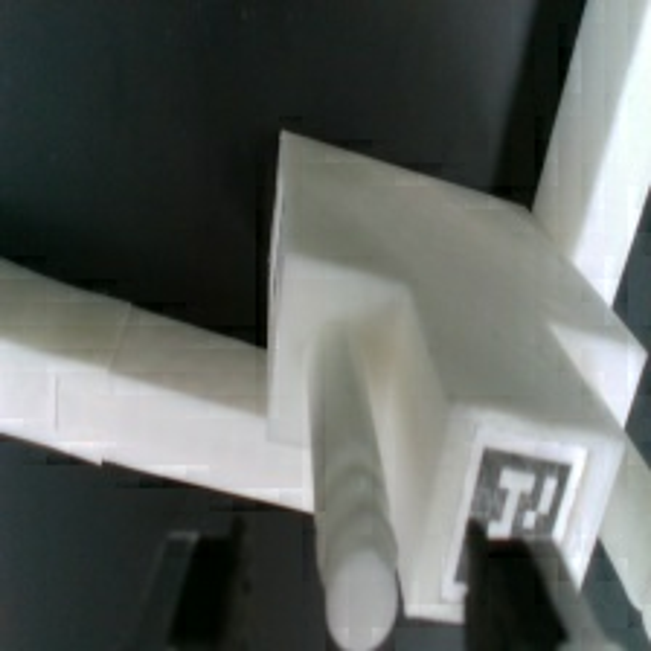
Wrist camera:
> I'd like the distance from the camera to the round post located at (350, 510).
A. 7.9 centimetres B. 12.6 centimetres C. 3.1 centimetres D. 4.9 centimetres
A.
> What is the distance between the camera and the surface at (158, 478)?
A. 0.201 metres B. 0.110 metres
A.
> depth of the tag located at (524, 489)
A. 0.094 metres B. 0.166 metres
A.
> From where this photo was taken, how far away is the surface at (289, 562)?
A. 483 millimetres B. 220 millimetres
B.
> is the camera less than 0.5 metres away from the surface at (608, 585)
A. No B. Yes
B.
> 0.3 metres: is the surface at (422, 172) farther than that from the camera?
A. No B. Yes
A.
